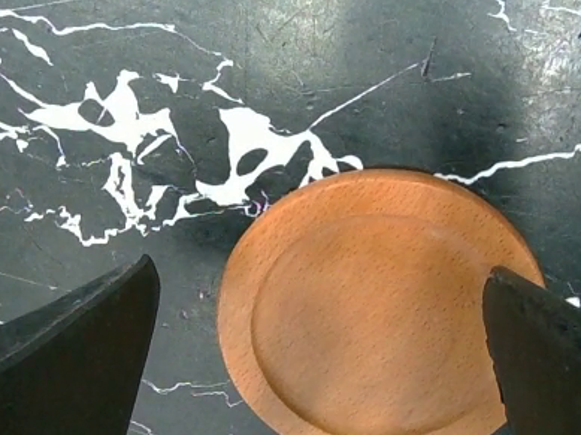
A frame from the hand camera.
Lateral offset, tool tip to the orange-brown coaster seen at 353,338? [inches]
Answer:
The left-right offset of the orange-brown coaster seen at 353,338 with respect to the end effector is 0.4 inches to the right.
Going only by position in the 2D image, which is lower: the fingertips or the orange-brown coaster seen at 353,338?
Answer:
The orange-brown coaster seen at 353,338 is lower in the 2D image.
